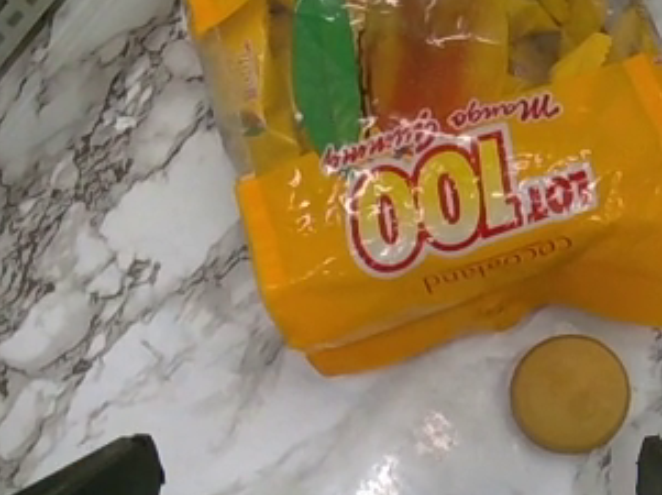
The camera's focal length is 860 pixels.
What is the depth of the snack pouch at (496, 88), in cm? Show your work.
Physical span: about 12.8 cm
Edge pixels: (234, 156), (658, 47)
Apparent span = sqrt((658 - 234)^2 + (156 - 47)^2) = 438 px
Distance = focal length * physical span / apparent span = 860 * 12.8 / 438 = 25.1 cm
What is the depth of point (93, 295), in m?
0.321
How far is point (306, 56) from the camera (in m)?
0.238
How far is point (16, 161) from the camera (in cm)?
33.0
